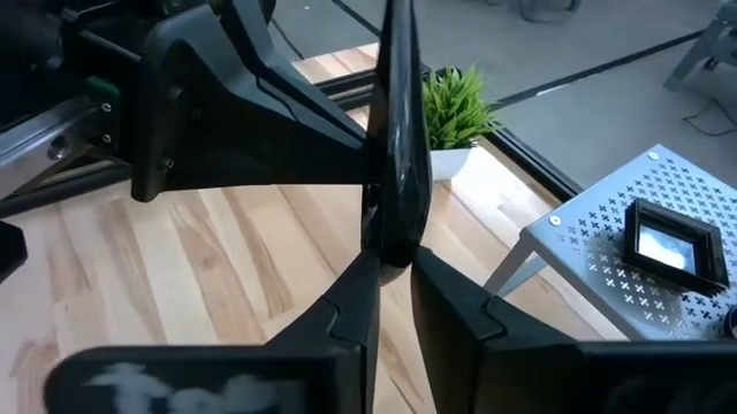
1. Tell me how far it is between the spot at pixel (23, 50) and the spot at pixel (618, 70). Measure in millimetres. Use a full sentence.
Taking depth into account, the spot at pixel (23, 50) and the spot at pixel (618, 70) are 3276 millimetres apart.
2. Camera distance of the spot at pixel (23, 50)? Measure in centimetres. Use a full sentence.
The depth of the spot at pixel (23, 50) is 9.5 centimetres.
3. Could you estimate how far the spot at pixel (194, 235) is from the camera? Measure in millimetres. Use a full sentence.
From the viewpoint of this photo, the spot at pixel (194, 235) is 462 millimetres away.
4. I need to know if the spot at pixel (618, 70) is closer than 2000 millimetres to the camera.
No
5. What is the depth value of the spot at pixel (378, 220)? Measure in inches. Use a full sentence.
The spot at pixel (378, 220) appears at a camera distance of 4.3 inches.
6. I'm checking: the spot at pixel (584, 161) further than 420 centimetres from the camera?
No
